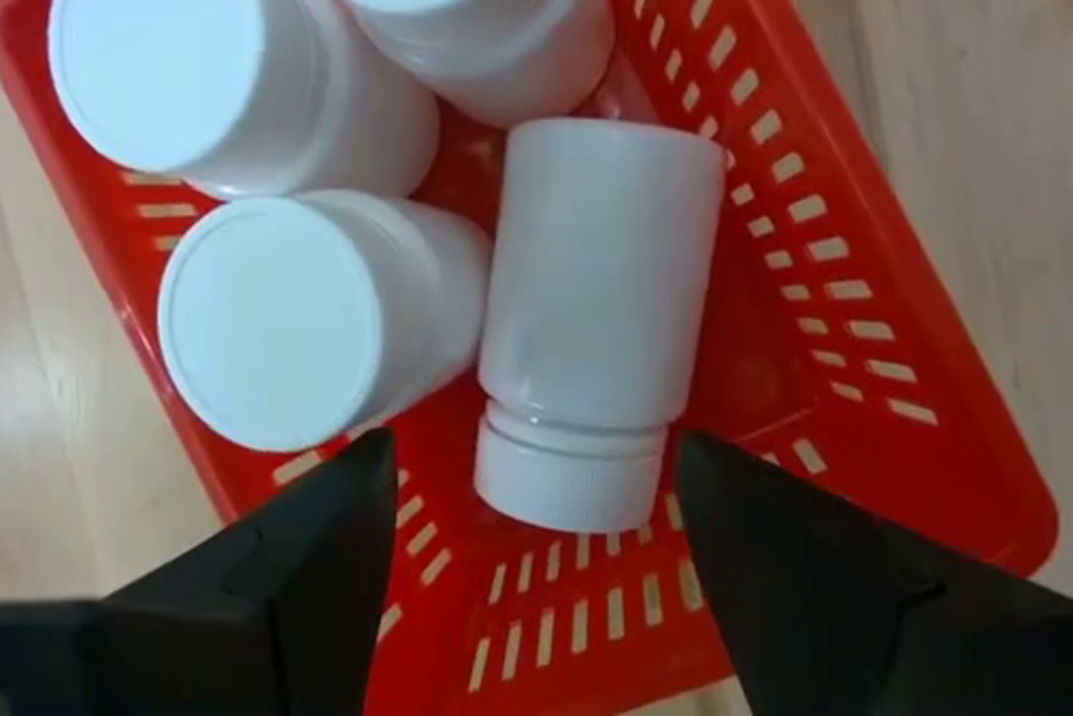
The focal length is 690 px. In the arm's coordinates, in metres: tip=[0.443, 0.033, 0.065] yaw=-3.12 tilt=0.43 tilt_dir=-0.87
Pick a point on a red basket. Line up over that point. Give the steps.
Red basket: pixel (850, 322)
Where the gripper would land: (554, 446)
Offset right in the picture ≈ 0.049 m
Offset up in the picture ≈ 0.021 m
Picture right, in the arm's axes = (cos(yaw), sin(yaw)) = (cos(-3.12), sin(-3.12)) = (-1.000, -0.022)
Picture up, in the arm's axes = (-sin(yaw), cos(yaw)) = (0.022, -1.000)
Move = offset right × picture right + offset up × picture up = 0.049 × (-1.000, -0.022) + 0.021 × (0.022, -1.000) = (-0.049, -0.022) m
New position = tip + move = (0.443, 0.033) + (-0.049, -0.022) = (0.394, 0.011) m
Distance to move = √((-0.049)² + (-0.022)²) = 0.054 m
Lined up to begin with (within 0.02 m)? 0.054 ≥ 0.02, so no
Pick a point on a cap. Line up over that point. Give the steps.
Cap: pixel (586, 482)
Where the gripper would land: (554, 446)
Offset right in the picture ≈ 0.006 m
Offset up in the picture ≈ -0.006 m
Picture right, in the arm's axes = (cos(yaw), sin(yaw)) = (cos(-3.12), sin(-3.12)) = (-1.000, -0.022)
Picture up, in the arm's axes = (-sin(yaw), cos(yaw)) = (0.022, -1.000)
Move = offset right × picture right + offset up × picture up = 0.006 × (-1.000, -0.022) + (-0.006) × (0.022, -1.000) = (-0.006, 0.006) m
New position = tip + move = (0.443, 0.033) + (-0.006, 0.006) = (0.437, 0.039) m
Distance to move = √((-0.006)² + 0.006²) = 0.008 m
Lined up to begin with (within 0.02 m)? 0.008 < 0.02, so yes
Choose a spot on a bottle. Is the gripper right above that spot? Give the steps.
Bottle: pixel (609, 212)
Where the gripper would land: (554, 446)
Offset right in the picture ≈ 0.011 m
Offset up in the picture ≈ 0.040 m
Picture right, in the arm's axes = (cos(yaw), sin(yaw)) = (cos(-3.12), sin(-3.12)) = (-1.000, -0.022)
Picture up, in the arm's axes = (-sin(yaw), cos(yaw)) = (0.022, -1.000)
Move = offset right × picture right + offset up × picture up = 0.011 × (-1.000, -0.022) + 0.040 × (0.022, -1.000) = (-0.010, -0.040) m
New position = tip + move = (0.443, 0.033) + (-0.010, -0.040) = (0.433, -0.007) m
Distance to move = √((-0.010)² + (-0.040)²) = 0.041 m
Lined up (within 0.02 m)? 0.041 ≥ 0.02, so no
